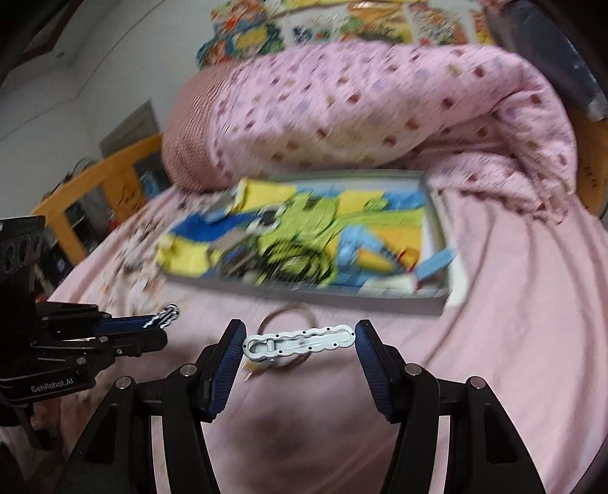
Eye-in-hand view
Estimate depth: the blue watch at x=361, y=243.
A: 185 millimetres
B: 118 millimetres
A
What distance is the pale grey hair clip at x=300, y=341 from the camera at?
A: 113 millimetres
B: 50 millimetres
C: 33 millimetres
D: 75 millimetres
A
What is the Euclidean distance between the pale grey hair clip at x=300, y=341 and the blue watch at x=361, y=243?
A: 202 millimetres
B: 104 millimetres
B
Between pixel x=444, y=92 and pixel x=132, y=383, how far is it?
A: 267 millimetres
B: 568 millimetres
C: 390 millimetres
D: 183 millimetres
C
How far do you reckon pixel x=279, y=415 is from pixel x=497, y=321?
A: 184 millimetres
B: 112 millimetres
A
